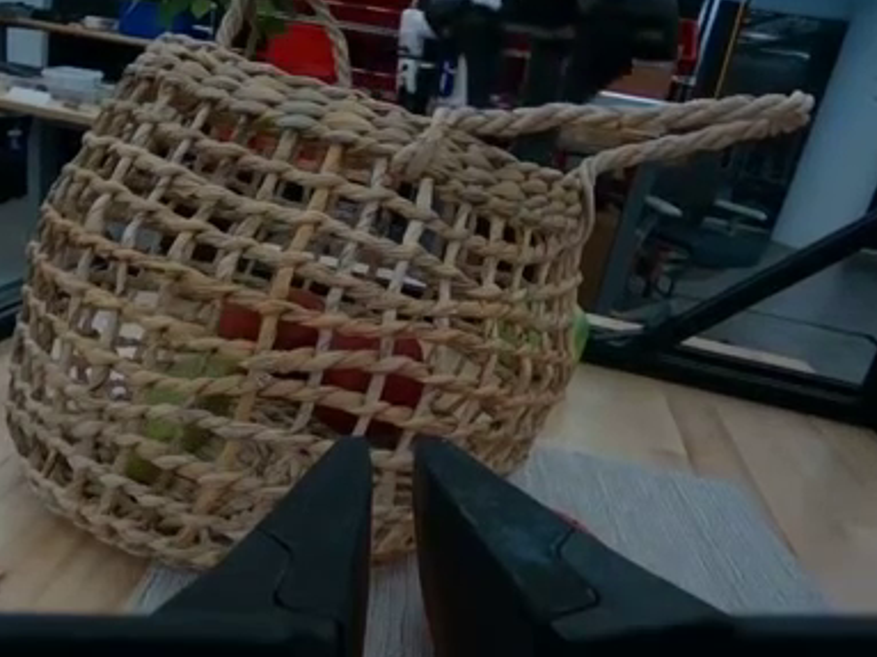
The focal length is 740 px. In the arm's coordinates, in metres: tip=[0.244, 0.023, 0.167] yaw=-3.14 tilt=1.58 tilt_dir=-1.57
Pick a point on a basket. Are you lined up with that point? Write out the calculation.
Basket: at (307, 321)
Spot straight below the gripper: below the image
Gap right in the image ~ -0.016 m
Gap up in the image ~ 0.166 m
Image right, in the arm's axes = (cos(yaw), sin(yaw)) = (cos(-3.14), sin(-3.14)) = (-1.000, -0.002)
Image up, in the arm's axes = (-sin(yaw), cos(yaw)) = (0.002, -1.000)
Move = gap right * image right + gap up * image up = -0.016 * (-1.000, -0.002) + 0.166 * (0.002, -1.000) = (0.016, -0.166) m
Target = tip + move = (0.244, 0.023) + (0.016, -0.166) = (0.260, -0.143) m
Distance to move = sqrt(0.016**2 + (-0.166)**2) = 0.167 m
Lined up (within 0.02 m)? 0.167 >= 0.02, so no
